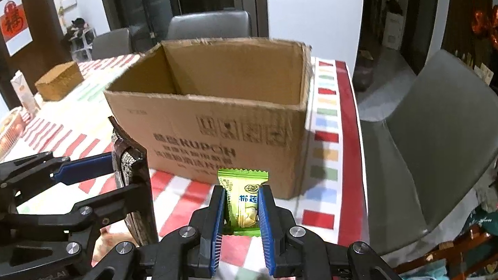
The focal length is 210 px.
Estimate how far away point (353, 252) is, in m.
0.061
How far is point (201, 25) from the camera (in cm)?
73.7
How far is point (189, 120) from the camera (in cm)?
19.6
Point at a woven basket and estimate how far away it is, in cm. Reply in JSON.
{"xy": [63, 77], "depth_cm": 57.7}
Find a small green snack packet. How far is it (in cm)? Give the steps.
Pixel: (242, 183)
Endpoints: (240, 231), (243, 169)
Size in the image = sqrt((243 - 240)^2 + (231 - 169)^2) = 62 px
True size: about 3.6 cm
Distance from the camera = focal length * true size / size in the image = 210 * 3.6 / 62 = 12.2 cm
